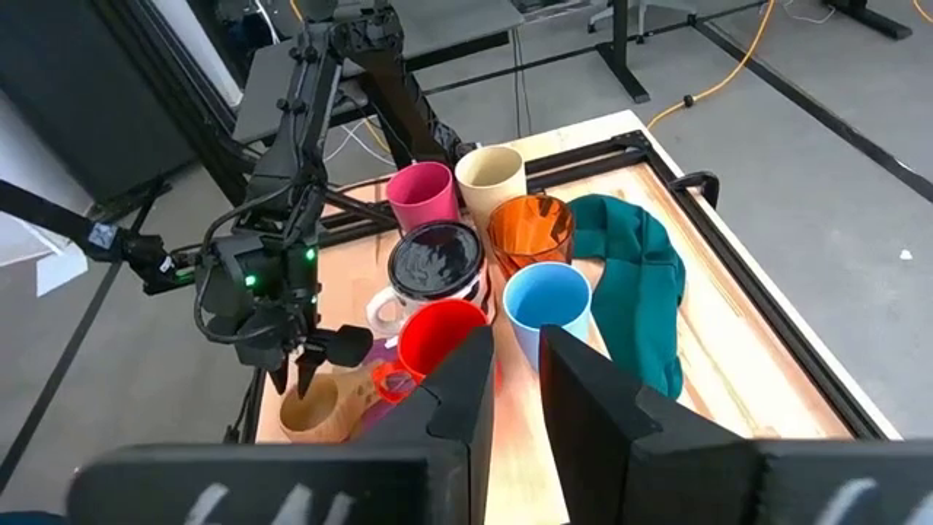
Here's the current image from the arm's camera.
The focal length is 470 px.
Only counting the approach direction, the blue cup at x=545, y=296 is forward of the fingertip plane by 0.314 m.
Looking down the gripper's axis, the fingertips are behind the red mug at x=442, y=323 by 0.316 m.
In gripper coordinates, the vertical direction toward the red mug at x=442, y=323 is down.
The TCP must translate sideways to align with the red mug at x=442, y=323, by 0.043 m left.
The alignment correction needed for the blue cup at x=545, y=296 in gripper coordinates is 0.056 m right and 0.133 m down.
